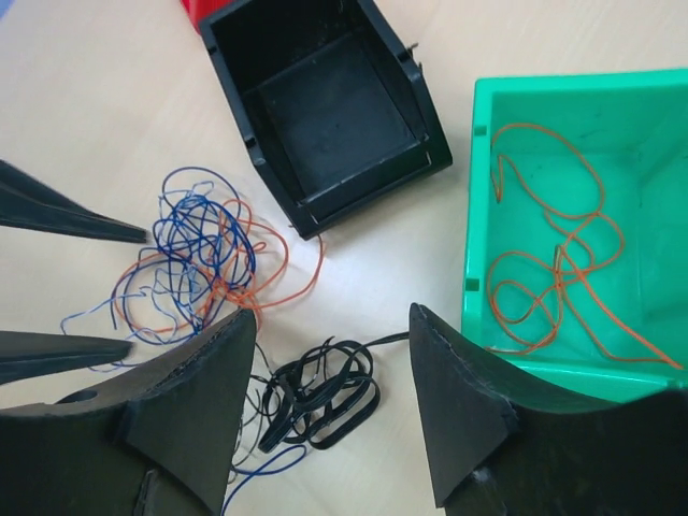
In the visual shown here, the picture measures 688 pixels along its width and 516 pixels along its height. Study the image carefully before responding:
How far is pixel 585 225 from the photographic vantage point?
0.281m

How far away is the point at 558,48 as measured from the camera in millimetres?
320

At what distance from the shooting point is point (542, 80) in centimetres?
23.5

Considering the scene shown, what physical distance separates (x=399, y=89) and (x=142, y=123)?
0.262 meters

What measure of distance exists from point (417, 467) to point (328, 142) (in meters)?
0.251

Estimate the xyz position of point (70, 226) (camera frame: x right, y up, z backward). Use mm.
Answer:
(-105, 13, -161)

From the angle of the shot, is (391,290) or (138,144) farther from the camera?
(138,144)

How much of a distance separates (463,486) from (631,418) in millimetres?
53

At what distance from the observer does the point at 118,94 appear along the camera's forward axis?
1.414 ft

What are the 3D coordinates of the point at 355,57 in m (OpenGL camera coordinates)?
(0.008, 0.174, -0.362)

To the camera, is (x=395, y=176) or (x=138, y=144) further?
(x=138, y=144)

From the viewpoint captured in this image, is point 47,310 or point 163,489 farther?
point 47,310

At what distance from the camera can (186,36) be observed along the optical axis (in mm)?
426

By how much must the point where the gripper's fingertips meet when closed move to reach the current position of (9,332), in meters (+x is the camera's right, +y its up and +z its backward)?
(-0.134, -0.011, -0.024)

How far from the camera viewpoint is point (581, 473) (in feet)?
0.155

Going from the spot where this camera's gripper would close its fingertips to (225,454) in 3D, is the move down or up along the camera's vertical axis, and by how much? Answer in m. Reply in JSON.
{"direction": "down", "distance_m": 0.032}

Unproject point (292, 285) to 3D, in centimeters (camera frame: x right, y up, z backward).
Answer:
(-4.1, -1.9, -32.9)

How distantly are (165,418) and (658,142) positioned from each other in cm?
29.8

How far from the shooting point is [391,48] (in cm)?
26.6

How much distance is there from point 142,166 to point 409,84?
268 millimetres

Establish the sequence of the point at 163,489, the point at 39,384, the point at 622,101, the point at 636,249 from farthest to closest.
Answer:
the point at 39,384, the point at 636,249, the point at 622,101, the point at 163,489

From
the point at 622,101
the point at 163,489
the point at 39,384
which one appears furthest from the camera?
the point at 39,384

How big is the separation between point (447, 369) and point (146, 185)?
0.374 metres

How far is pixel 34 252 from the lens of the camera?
1.336 ft

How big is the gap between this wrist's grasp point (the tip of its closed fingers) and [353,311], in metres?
0.164

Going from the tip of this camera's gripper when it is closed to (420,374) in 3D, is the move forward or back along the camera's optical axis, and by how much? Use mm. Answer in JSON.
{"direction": "back", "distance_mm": 19}

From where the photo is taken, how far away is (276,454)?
0.990ft
